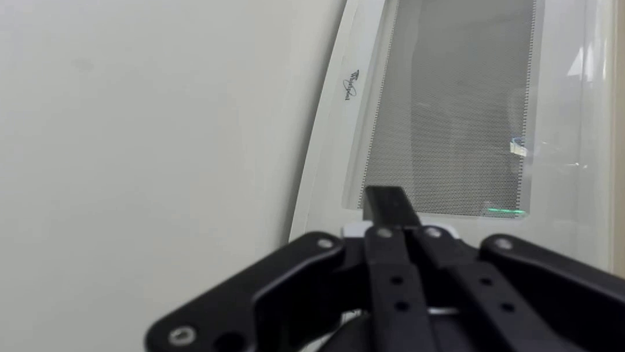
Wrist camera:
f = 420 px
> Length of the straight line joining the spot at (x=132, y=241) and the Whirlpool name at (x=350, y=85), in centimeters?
29.3 cm.
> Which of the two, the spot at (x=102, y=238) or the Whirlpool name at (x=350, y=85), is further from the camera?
The Whirlpool name at (x=350, y=85).
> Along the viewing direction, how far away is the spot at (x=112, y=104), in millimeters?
308 mm.
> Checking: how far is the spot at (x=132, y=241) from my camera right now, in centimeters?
32.7 cm.
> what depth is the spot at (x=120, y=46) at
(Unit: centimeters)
31.1 cm.
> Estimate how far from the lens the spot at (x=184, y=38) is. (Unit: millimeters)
359 mm.
